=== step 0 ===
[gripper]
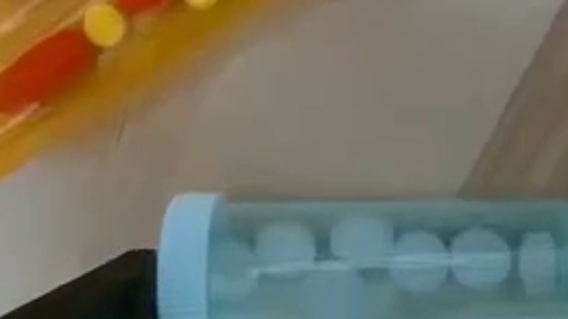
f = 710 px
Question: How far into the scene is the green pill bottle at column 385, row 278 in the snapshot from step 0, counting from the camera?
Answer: 10 centimetres

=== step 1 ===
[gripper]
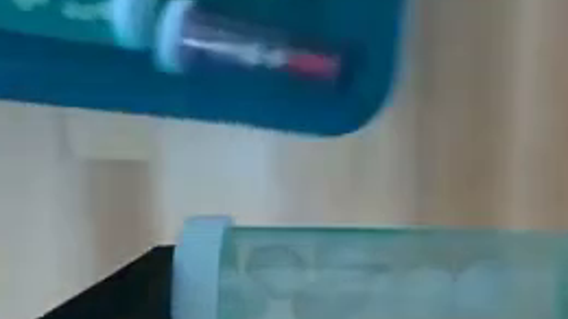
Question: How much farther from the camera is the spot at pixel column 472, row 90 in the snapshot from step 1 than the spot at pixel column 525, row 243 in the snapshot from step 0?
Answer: 15 centimetres

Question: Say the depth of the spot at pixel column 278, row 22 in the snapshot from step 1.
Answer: 25 centimetres

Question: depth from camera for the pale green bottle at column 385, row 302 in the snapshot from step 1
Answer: 10 centimetres

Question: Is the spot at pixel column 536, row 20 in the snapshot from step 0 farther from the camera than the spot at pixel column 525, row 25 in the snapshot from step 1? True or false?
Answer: False

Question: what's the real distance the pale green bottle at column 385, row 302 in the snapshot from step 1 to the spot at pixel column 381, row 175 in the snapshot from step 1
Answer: 16 centimetres

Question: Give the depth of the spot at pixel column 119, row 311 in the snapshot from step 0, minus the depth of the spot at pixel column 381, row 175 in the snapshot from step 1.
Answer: -16 centimetres

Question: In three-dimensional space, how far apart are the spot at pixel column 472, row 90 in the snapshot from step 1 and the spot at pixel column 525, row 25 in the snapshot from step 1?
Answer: 3 centimetres

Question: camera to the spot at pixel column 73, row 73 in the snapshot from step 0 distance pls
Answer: 10 centimetres

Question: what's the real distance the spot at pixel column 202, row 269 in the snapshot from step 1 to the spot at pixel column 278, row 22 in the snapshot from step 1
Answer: 17 centimetres

